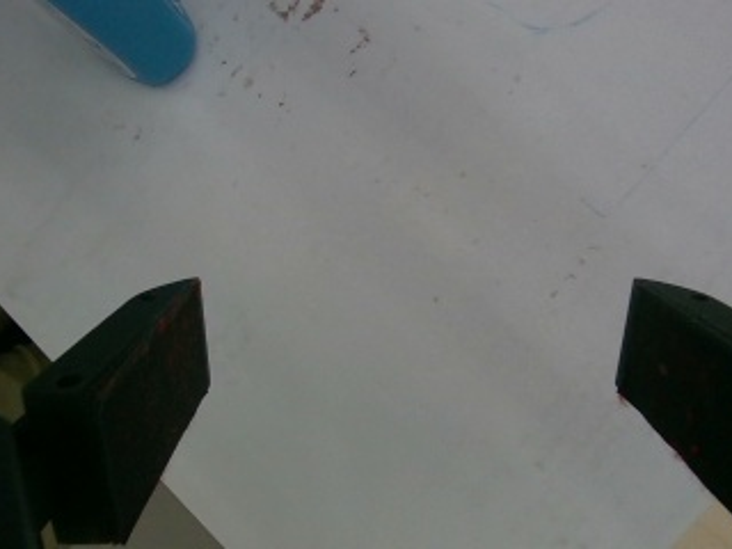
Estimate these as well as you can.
What's the distance to the blue bottle near (126, 35) from the camera position (inches)?
9.4 in, roughly.
Along the viewing direction, how far away is the surface at (298, 440) (inches)?
The depth is 10.2 in.
Find the distance between the surface at (335, 42) and the camera. I need it in inches.
That's 10.9 in.
Length of the straight line joining the surface at (367, 202) and the blue bottle near (126, 35) (inches)?
Close to 5.6 in.
Along the viewing direction, how far away is the surface at (607, 332) (inches)?
About 9.7 in.
